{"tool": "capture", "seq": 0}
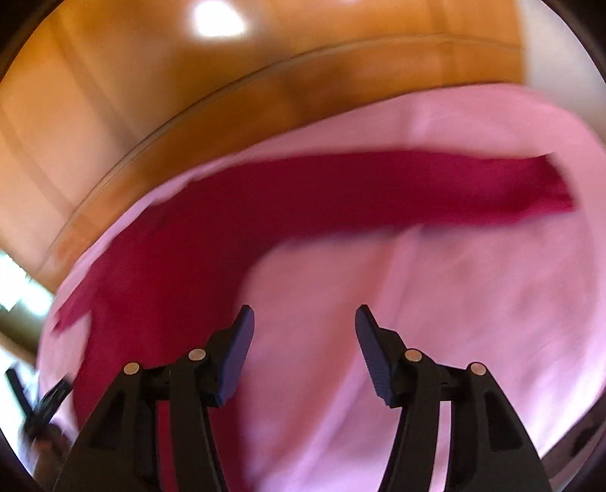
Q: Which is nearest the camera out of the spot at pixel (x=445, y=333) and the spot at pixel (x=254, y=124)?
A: the spot at pixel (x=445, y=333)
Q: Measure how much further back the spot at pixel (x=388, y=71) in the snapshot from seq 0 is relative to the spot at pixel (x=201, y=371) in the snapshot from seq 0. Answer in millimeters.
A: 331 mm
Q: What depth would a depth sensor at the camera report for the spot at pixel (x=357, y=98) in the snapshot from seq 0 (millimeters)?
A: 473 mm
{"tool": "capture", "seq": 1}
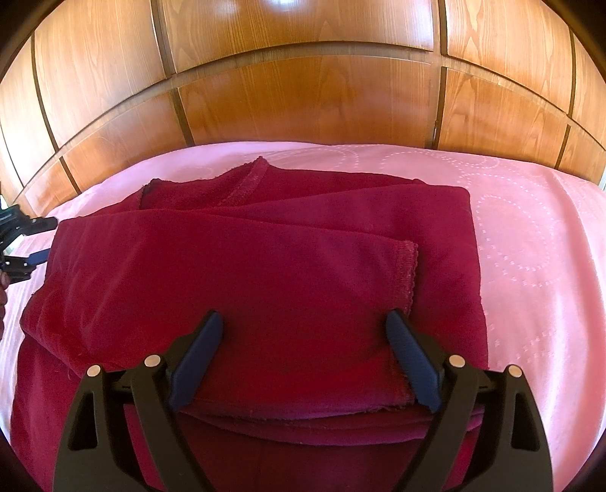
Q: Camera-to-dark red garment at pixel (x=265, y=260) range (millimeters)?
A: 122 mm
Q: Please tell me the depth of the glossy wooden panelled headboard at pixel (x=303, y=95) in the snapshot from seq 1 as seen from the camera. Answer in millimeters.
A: 276 mm
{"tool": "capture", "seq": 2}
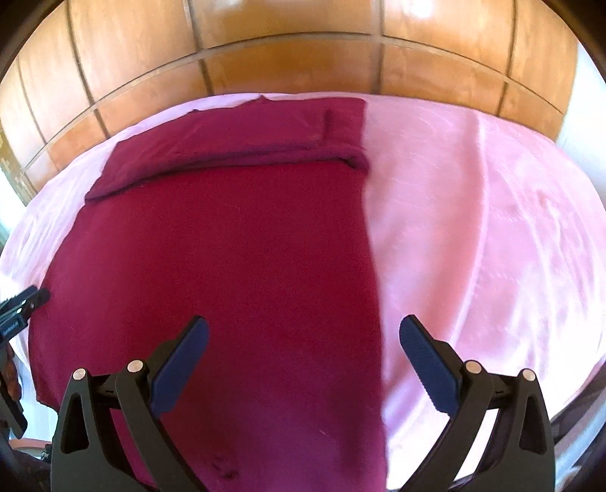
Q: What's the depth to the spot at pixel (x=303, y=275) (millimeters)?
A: 154 mm
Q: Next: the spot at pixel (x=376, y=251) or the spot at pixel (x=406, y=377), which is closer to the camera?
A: the spot at pixel (x=406, y=377)
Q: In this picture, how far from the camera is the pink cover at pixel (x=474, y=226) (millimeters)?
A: 173 mm
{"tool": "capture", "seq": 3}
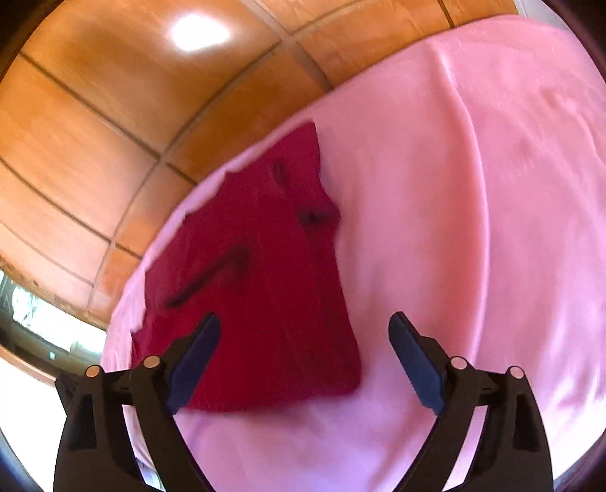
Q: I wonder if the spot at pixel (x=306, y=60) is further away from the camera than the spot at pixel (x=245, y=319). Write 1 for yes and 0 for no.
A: 1
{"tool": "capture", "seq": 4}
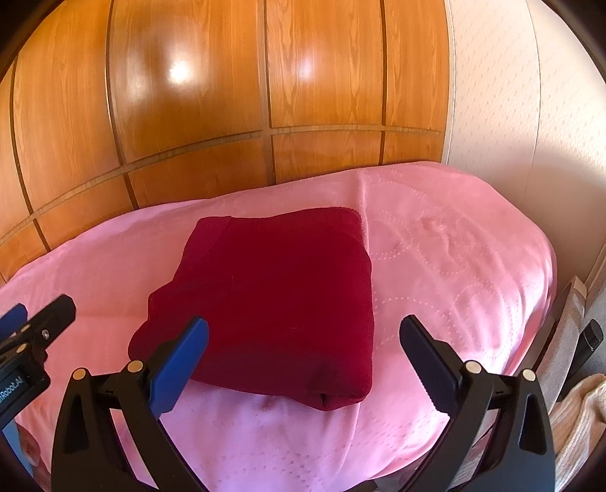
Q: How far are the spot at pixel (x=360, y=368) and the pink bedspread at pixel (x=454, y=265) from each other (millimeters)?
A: 267 mm
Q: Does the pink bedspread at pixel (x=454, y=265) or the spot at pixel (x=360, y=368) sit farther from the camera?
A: the pink bedspread at pixel (x=454, y=265)
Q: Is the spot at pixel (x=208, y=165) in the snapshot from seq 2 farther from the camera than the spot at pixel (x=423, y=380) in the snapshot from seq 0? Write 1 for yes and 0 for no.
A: 1
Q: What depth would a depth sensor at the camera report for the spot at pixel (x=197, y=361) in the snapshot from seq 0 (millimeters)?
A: 71 mm
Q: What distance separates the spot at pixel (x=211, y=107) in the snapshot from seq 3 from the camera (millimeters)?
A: 403 mm
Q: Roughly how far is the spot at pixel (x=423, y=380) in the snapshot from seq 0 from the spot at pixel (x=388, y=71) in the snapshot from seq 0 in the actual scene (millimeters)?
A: 606 mm
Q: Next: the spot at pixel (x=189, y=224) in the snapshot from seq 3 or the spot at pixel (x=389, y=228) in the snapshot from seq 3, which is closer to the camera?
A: the spot at pixel (x=389, y=228) in the snapshot from seq 3
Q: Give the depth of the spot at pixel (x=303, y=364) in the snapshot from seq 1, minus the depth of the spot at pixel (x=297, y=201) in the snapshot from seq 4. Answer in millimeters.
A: -395 mm
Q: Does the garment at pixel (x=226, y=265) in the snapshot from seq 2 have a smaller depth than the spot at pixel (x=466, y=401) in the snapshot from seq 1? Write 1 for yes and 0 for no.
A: 0
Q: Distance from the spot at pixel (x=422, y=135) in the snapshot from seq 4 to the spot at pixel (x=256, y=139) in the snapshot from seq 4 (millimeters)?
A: 547 mm
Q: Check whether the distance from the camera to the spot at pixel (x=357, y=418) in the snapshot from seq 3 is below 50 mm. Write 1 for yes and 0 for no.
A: 0
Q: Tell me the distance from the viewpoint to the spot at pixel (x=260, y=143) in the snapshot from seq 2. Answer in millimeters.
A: 228 mm
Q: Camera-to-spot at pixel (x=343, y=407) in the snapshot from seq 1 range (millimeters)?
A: 78 mm
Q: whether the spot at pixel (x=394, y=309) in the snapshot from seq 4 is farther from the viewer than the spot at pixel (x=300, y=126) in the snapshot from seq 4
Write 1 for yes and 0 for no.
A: 0
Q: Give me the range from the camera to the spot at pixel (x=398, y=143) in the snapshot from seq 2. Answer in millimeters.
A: 259 mm
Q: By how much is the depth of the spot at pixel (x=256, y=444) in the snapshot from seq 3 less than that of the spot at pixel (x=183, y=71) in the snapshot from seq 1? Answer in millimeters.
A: 91 mm
